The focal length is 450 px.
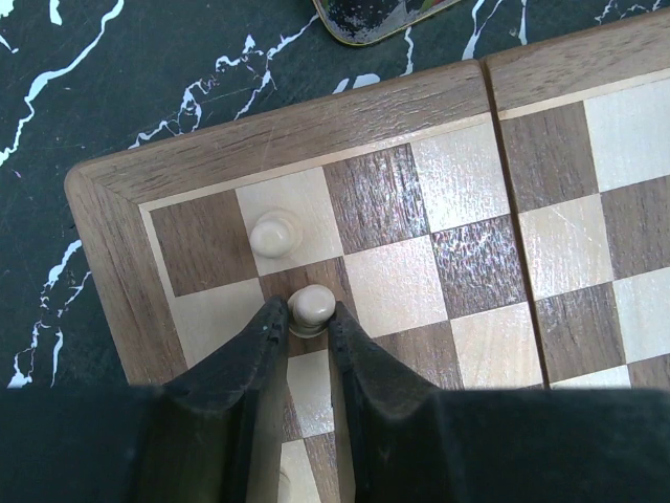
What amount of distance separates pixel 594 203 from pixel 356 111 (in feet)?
0.278

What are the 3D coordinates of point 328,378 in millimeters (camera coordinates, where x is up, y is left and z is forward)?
(-45, 2, 159)

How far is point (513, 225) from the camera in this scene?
6.04 inches

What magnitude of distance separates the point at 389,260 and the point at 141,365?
0.095 m

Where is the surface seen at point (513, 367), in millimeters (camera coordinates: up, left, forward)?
(-40, -62, 160)

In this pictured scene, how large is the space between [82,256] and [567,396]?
7.25 inches

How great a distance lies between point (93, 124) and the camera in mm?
169

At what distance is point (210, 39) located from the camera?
0.167 metres

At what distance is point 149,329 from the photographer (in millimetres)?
155

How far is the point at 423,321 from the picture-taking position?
157mm

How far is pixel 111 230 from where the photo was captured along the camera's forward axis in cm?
15.0

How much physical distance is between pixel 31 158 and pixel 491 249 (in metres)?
0.175

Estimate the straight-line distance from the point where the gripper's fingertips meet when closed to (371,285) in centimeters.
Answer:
2.3

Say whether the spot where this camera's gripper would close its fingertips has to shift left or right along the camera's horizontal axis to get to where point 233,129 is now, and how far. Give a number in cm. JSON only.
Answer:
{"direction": "left", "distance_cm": 2.4}

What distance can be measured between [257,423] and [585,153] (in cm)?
13.7

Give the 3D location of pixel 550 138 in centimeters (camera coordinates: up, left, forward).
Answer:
(3.7, -7.0, 15.0)

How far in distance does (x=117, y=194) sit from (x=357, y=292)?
0.286 ft

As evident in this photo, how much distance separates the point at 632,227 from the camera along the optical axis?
155 millimetres

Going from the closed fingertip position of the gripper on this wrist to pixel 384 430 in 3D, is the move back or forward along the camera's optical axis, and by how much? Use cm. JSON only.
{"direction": "back", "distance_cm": 10.4}

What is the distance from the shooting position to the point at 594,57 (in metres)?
0.147

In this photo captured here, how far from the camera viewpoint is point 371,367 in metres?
0.089

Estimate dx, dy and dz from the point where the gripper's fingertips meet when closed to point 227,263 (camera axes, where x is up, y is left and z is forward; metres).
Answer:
(0.015, 0.027, 0.003)
